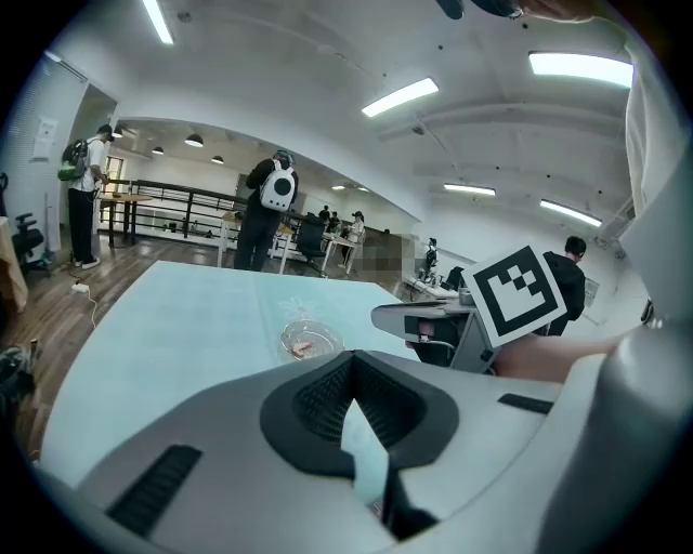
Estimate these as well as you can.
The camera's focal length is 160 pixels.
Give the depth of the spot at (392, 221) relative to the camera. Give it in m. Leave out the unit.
5.589
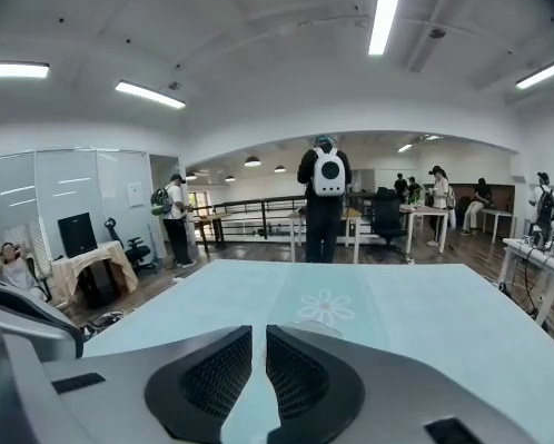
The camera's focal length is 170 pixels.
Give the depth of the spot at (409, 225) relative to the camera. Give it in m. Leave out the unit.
2.248
